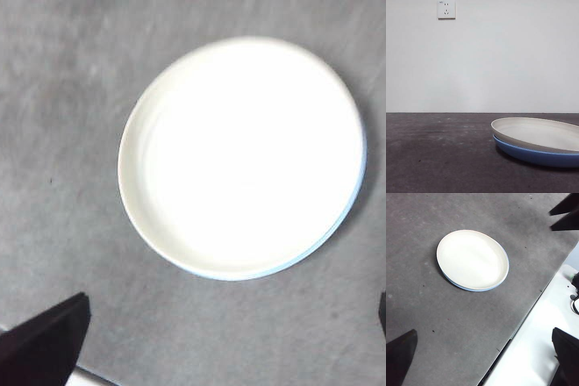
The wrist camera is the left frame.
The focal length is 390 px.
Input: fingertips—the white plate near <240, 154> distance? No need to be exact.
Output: 24 cm
